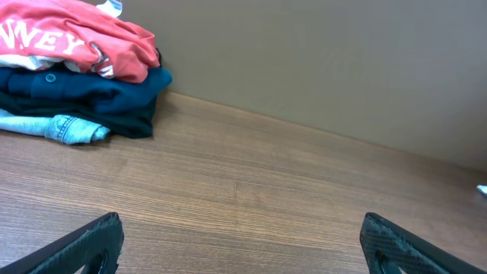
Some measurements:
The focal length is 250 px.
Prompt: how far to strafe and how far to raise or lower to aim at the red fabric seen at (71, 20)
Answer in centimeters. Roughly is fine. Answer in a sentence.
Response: You'd go 25 centimetres to the left and 7 centimetres up.

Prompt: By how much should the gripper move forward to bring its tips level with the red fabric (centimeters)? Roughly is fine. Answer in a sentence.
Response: I'd say 32 centimetres.

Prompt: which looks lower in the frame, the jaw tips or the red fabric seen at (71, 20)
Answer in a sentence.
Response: The jaw tips are lower in the frame.

